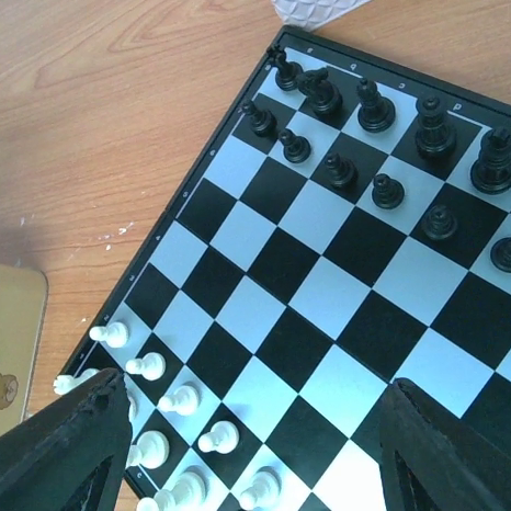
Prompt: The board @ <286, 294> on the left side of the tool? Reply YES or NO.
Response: NO

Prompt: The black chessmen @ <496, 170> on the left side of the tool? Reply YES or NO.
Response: NO

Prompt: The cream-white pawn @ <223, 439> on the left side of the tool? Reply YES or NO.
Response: YES

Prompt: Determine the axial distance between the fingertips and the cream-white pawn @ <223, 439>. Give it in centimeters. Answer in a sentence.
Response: Along the tool axis, the cream-white pawn @ <223, 439> sits beyond the tool tip by 7.6 cm.

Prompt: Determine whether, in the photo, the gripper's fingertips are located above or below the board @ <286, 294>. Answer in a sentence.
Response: In the photo, the gripper's fingertips are below the board @ <286, 294>.

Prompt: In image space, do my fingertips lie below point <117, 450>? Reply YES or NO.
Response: NO.

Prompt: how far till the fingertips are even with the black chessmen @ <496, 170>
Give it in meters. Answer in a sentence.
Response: Along where the gripper points, the separation between its tips and the black chessmen @ <496, 170> is 0.109 m.

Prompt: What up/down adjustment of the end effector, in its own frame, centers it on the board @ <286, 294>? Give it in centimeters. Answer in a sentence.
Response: The up/down move of the end effector in its own frame that lines it up with the board @ <286, 294> is 5.7 cm down.

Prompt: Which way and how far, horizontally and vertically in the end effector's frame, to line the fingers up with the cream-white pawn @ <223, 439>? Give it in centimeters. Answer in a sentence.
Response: The sideways and vertical offset from the gripper's axis to the cream-white pawn @ <223, 439> is 1.8 cm to the left and 11.4 cm down.

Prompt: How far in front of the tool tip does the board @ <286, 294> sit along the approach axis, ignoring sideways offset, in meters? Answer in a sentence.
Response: In the gripper's forward direction, the gap from the tips to the board @ <286, 294> measures 0.123 m.

